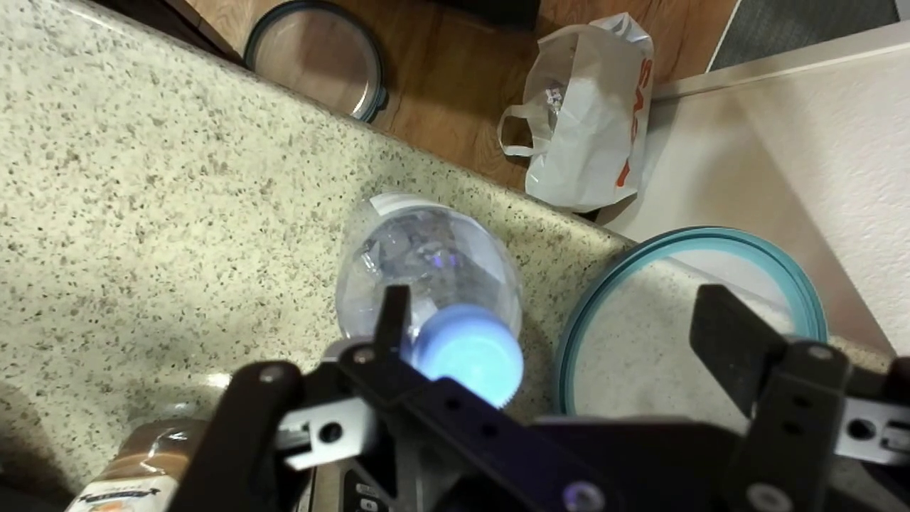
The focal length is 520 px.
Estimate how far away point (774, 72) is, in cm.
83.3
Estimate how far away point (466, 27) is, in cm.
117.9
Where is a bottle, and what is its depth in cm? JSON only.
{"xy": [418, 246], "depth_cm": 20.8}
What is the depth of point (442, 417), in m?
0.089
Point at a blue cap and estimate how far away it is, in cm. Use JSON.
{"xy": [466, 345], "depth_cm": 15.0}
